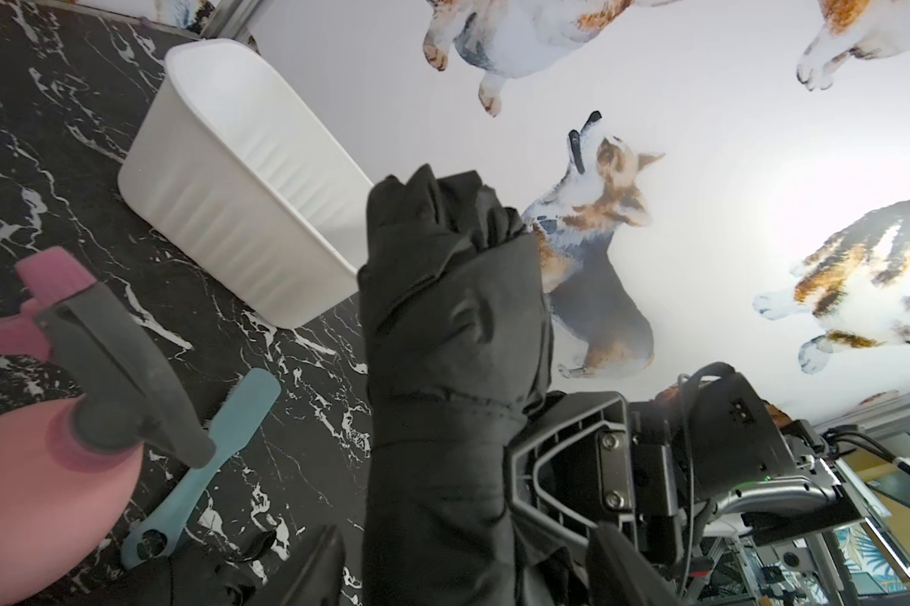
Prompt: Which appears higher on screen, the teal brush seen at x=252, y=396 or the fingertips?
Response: The teal brush seen at x=252, y=396 is higher in the photo.

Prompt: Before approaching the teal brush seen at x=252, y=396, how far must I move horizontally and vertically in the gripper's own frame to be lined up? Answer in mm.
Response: To center the teal brush seen at x=252, y=396 on the tool axis, the gripper moves 193 millimetres left and 131 millimetres down.

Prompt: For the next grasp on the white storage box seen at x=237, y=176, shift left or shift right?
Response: Hmm, left.

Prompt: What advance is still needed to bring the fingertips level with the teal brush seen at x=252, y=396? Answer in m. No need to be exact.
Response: 0.23 metres forward.

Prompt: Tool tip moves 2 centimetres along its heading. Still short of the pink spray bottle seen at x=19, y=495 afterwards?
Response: yes

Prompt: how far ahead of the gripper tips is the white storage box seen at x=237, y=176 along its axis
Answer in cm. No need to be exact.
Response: About 28 centimetres, forward only.

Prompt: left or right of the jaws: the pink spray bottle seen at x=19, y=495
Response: Looks like left.

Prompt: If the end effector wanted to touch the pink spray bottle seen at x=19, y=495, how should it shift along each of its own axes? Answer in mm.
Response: Move the gripper 179 millimetres left, 42 millimetres down and 50 millimetres forward.

